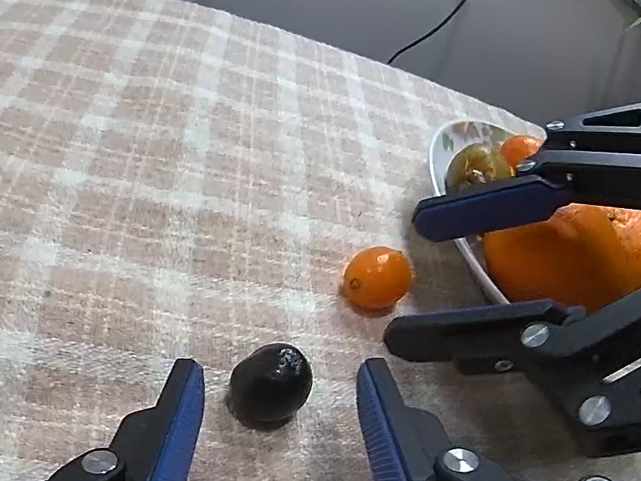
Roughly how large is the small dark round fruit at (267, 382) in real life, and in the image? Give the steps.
True size ≈ 2.3 cm
Edges: (247, 356), (293, 417)
Size in the image = sqrt((293 - 247)^2 + (417 - 356)^2) = 76 px
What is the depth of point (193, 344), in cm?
15.1
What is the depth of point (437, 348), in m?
0.135
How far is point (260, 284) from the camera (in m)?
0.179
